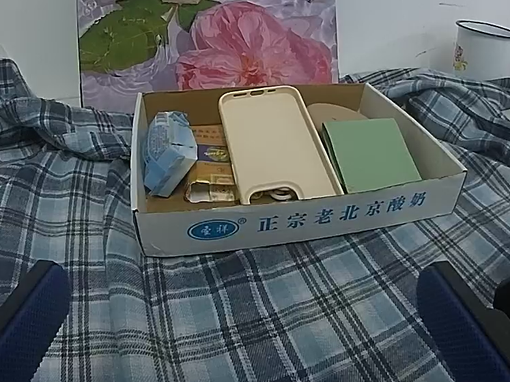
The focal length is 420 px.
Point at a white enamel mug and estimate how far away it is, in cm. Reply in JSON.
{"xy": [485, 52], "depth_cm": 50.2}
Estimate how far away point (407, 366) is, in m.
0.183
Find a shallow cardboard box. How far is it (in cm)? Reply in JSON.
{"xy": [174, 225], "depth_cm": 24.6}
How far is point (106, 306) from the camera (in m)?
0.222
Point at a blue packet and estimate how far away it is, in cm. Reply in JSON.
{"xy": [170, 151], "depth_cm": 29.7}
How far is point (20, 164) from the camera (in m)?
0.330
